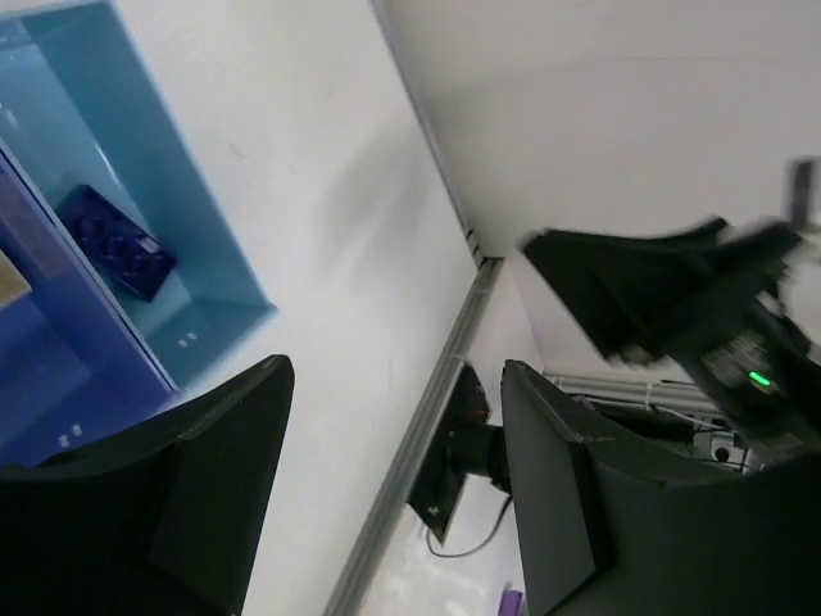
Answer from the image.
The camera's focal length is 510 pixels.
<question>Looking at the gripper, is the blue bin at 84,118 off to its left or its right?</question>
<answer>left</answer>
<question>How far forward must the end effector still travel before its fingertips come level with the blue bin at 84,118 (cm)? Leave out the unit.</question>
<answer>16.7</answer>
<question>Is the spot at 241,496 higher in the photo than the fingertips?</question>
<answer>no</answer>
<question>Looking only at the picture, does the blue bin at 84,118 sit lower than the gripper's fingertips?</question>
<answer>no</answer>
